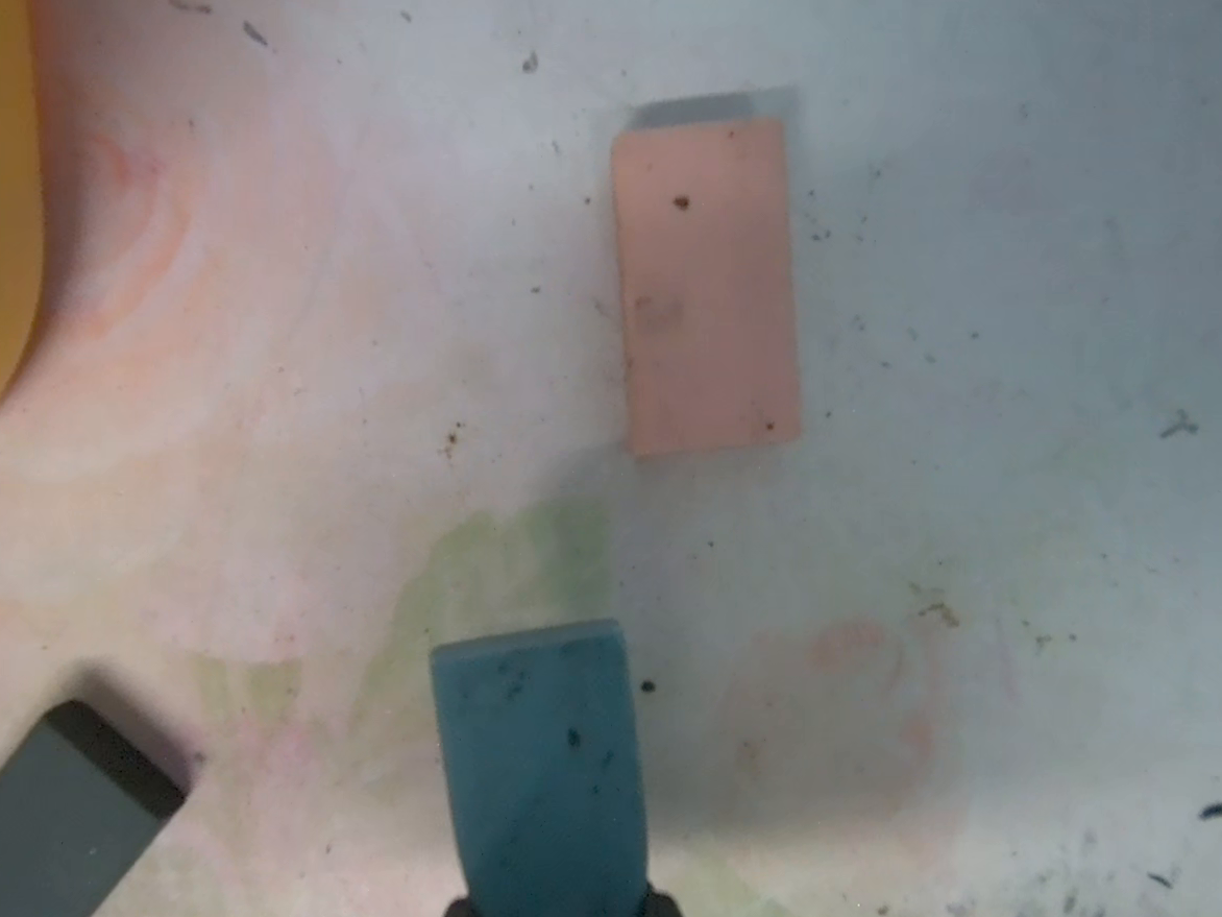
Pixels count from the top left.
The camera depth at the pink eraser seen at <698, 181> is 10.4 cm.
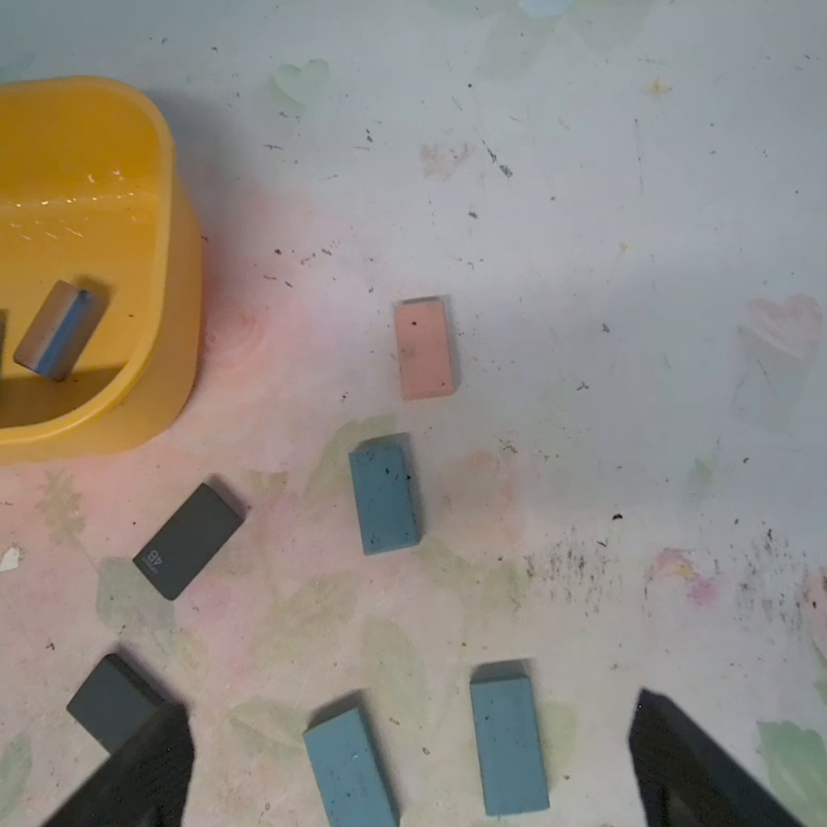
The camera depth at the striped eraser seen at <63, 324> is 26.7 cm.
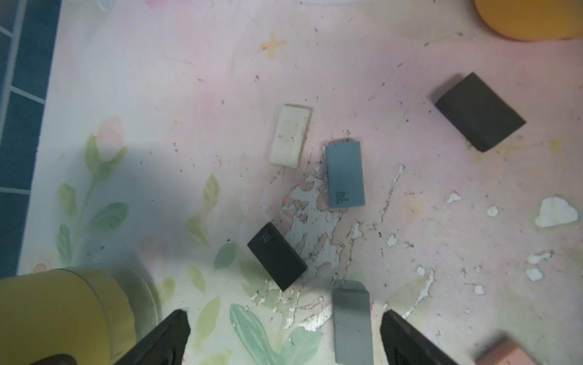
The camera depth at the black eraser seen at <270, 247> is 15.5 cm.
